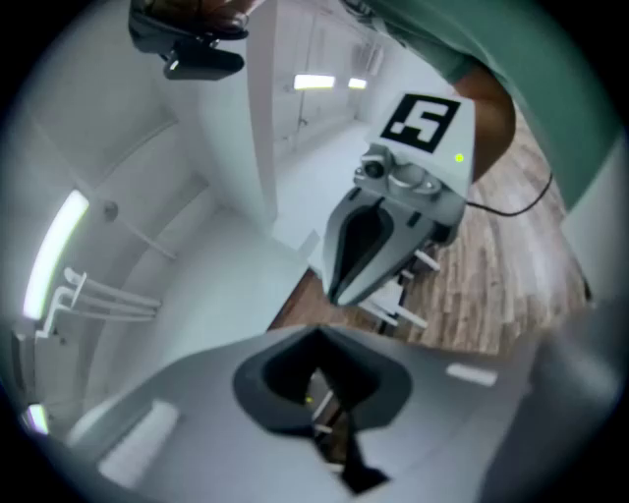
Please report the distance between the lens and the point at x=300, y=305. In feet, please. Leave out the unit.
6

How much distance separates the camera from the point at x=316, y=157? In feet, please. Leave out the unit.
9

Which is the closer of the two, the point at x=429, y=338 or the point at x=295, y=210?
point at x=429, y=338

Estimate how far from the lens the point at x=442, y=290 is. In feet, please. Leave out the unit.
4

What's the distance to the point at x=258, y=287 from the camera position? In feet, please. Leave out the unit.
5

